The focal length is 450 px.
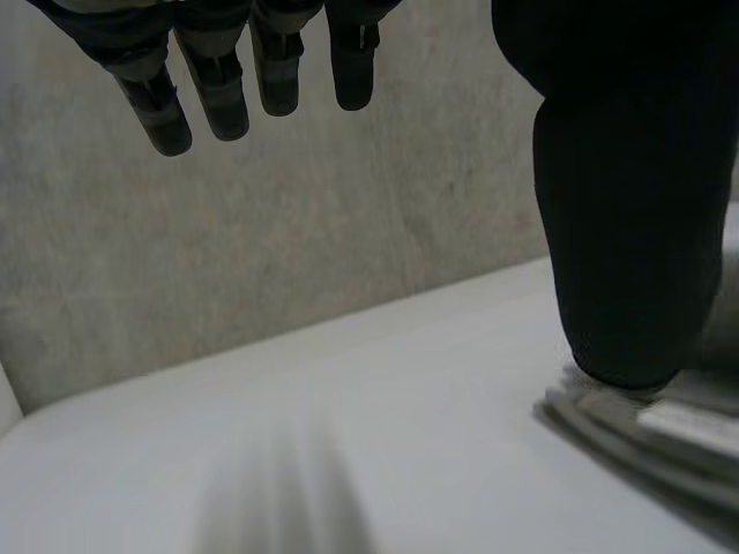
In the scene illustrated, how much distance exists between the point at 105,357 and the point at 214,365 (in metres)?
0.155

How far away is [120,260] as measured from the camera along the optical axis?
60.9cm

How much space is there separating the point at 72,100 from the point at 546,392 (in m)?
0.642

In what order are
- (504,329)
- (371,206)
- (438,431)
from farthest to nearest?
(371,206) > (504,329) > (438,431)

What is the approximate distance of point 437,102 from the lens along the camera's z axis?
685mm

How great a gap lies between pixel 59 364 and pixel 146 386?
0.426 feet

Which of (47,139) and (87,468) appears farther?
(47,139)

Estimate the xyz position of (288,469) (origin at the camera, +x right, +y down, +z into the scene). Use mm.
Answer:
(-61, 140, 334)

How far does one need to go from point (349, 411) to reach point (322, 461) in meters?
0.068

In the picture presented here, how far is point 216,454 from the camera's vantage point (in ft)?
1.245

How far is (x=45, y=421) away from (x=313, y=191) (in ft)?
1.482

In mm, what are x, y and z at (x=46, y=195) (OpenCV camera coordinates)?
(-416, -110, 578)

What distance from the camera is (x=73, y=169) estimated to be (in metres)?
0.581

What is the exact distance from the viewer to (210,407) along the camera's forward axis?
0.476 meters

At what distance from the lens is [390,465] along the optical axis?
0.309 metres

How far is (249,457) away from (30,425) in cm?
37.6

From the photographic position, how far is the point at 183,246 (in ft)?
2.054

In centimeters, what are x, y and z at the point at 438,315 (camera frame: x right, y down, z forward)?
(8.9, 4.6, 59.6)

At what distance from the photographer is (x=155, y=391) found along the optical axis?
0.564 m

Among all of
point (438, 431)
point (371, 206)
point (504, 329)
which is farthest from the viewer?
point (371, 206)

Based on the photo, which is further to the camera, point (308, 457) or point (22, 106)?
point (22, 106)

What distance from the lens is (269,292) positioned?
0.665m

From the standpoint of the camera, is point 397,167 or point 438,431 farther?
point 397,167
